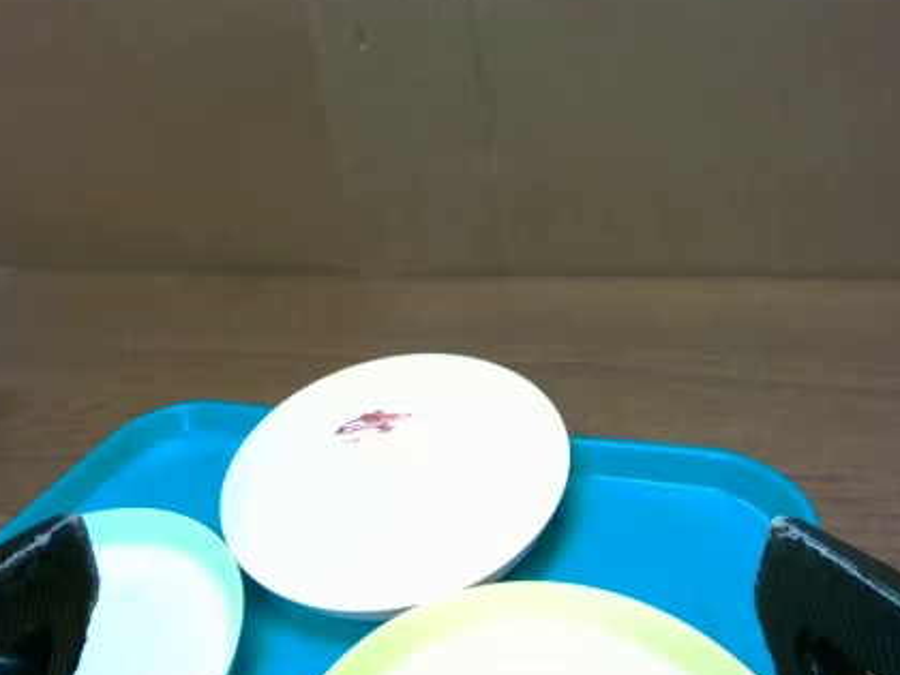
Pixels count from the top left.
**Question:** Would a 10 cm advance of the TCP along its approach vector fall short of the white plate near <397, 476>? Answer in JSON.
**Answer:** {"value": true}

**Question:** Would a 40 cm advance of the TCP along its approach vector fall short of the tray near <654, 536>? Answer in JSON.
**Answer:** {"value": false}

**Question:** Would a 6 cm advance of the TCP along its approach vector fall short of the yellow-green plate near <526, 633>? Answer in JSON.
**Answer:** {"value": true}

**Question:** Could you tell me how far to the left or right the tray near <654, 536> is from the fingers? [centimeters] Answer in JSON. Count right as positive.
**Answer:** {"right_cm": 11.2}

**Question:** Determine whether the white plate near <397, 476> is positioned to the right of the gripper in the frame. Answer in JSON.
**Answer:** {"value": false}

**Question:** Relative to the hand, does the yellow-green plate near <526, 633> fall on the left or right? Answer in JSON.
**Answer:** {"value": "right"}

